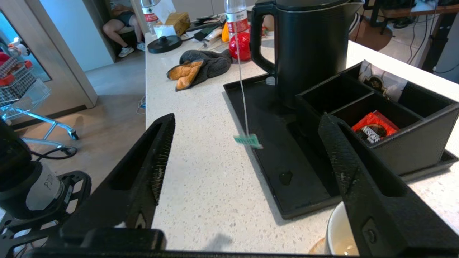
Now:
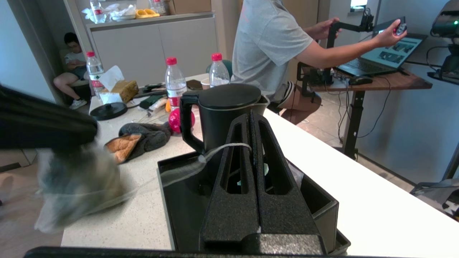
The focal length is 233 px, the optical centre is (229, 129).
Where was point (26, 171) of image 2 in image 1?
[92, 112]
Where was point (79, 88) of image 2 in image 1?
[126, 35]
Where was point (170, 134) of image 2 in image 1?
[230, 62]
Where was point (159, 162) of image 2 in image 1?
[225, 86]
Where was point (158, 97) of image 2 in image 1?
[212, 28]
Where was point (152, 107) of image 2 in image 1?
[208, 37]
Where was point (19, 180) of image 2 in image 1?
[87, 119]
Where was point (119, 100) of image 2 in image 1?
[173, 33]
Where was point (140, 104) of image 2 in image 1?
[194, 36]
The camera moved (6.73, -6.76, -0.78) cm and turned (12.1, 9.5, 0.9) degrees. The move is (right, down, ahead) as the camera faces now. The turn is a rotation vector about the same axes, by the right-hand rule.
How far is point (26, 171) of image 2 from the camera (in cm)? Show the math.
In image 1: (92, 112)
Lens distortion: small
With the camera's turn undone = (92, 112) rotated by (-12.1, -9.5, -0.9) degrees = (32, 165)
Disparity in x = 32 − 26 = 6 px, too small to triangulate
Depth by eye ≈ 226.0 cm
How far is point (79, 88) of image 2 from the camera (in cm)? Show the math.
In image 1: (126, 35)
Lens distortion: small
With the camera's turn undone = (126, 35) rotated by (-12.1, -9.5, -0.9) degrees = (83, 85)
Disparity in x = 83 − 79 = 4 px, too small to triangulate
Depth by eye ≈ 381.8 cm
